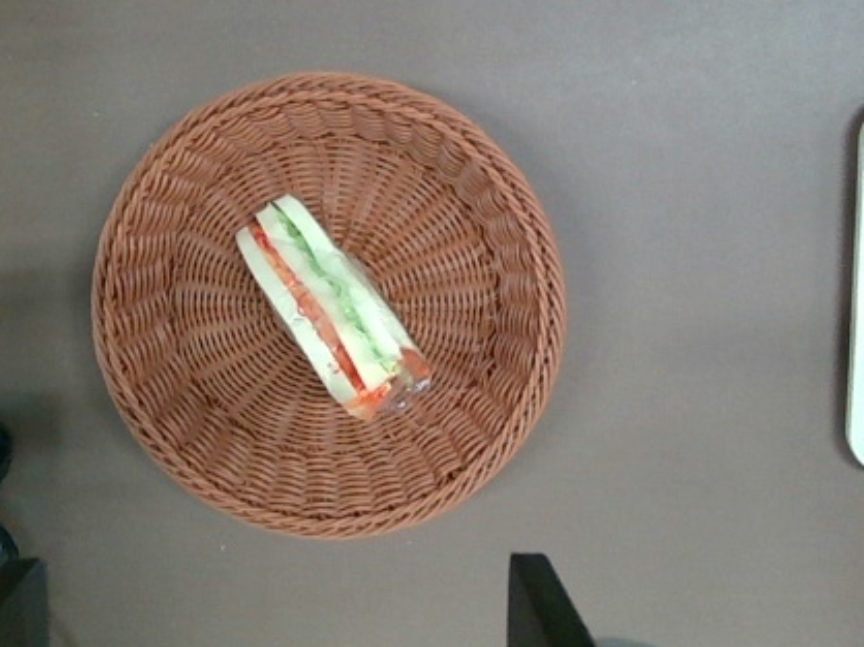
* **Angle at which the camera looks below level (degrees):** 76
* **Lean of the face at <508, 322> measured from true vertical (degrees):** 30
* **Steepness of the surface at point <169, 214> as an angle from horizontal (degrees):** 56
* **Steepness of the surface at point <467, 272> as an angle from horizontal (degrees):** 3
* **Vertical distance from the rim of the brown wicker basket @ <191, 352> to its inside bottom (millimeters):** 43
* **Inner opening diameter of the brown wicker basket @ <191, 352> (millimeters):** 273
